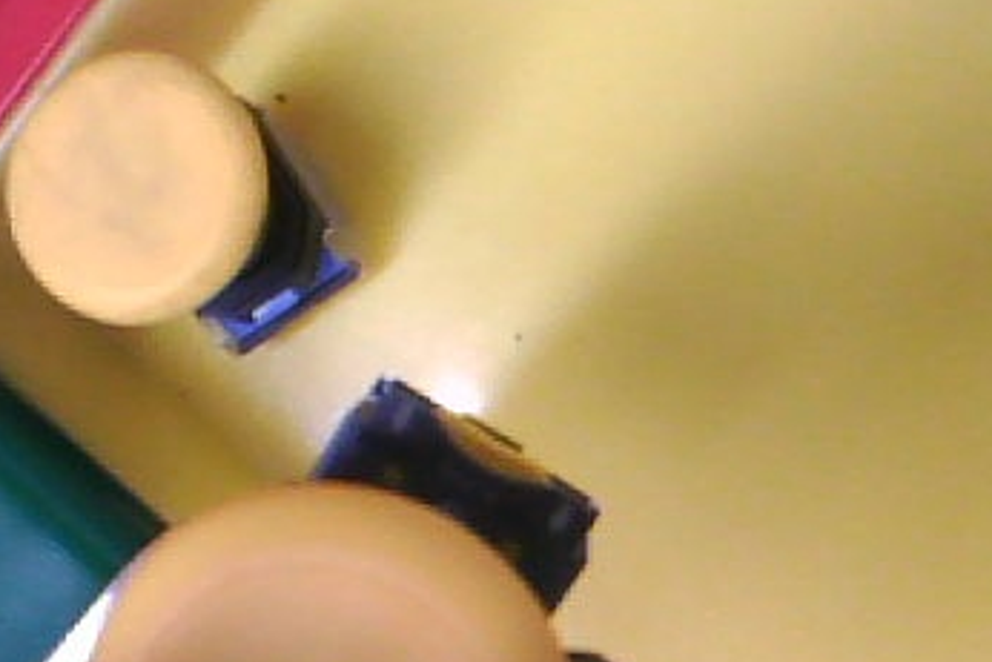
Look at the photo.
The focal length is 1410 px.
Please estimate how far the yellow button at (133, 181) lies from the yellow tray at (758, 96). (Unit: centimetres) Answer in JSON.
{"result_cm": 12.0}
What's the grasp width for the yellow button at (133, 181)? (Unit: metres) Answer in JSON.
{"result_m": 0.038}
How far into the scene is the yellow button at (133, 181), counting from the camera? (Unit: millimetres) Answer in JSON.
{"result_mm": 198}
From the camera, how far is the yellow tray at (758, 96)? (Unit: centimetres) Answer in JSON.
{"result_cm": 25.2}
